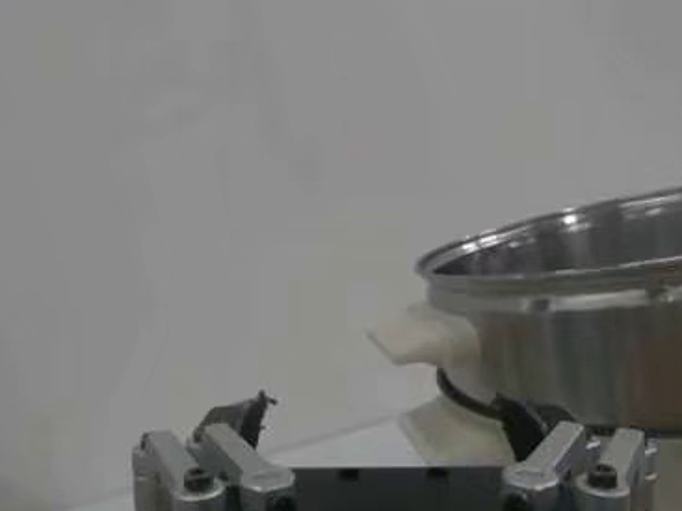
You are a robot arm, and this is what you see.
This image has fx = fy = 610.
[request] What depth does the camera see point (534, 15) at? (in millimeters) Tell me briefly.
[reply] 702 mm or so.
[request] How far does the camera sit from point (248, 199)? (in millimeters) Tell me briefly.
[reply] 691 mm or so.
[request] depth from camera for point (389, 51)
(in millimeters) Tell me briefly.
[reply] The depth is 688 mm.
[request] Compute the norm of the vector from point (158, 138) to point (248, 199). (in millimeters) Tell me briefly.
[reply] They're about 116 mm apart.
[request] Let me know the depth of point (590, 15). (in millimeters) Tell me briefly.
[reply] I'd say 709 mm.
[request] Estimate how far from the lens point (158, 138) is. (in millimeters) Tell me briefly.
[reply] Around 671 mm.
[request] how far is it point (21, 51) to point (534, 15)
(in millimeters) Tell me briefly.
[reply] It's about 563 mm.
